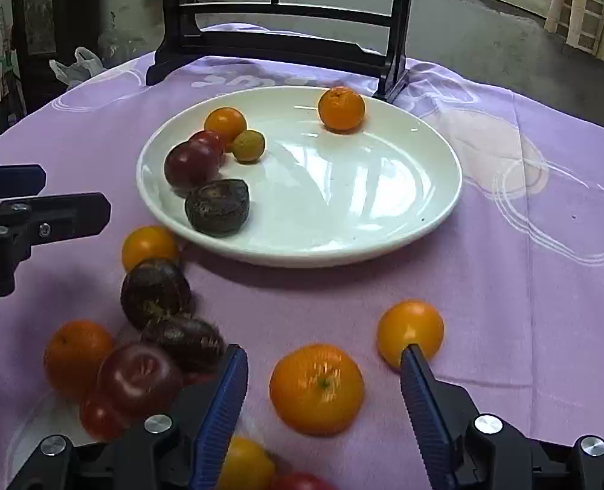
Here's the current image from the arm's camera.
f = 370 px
Quick one: the spot at (60,281) nearer the lens than the spot at (241,457)?
No

does the spot at (414,393) sit closer to the lens than the spot at (16,318) does
Yes

Depth of the spot at (576,323) from the viewer? Use cm.
Depth: 19.7 cm.

Report the depth value at the spot at (115,9). Use cm.
About 120.5 cm.

